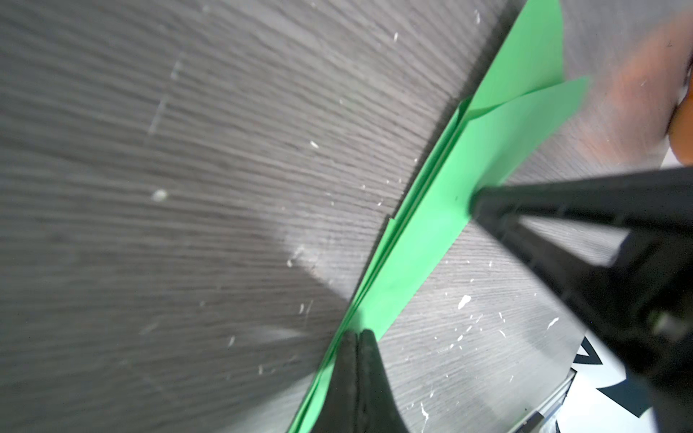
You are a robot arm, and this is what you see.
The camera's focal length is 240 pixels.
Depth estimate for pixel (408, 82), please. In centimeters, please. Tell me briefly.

Relative to the camera, pixel (408, 82) sits at a depth of 7.9 cm.

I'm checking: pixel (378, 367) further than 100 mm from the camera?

no

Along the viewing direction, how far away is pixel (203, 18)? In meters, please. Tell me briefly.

Pixel (203, 18) lies at roughly 0.048 m from the camera.

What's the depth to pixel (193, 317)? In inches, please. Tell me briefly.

Pixel (193, 317) has a depth from the camera of 2.5 in.

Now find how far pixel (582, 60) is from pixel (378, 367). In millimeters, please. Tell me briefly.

The actual distance between pixel (378, 367) and pixel (582, 60) is close to 192 mm.

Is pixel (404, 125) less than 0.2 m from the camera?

yes

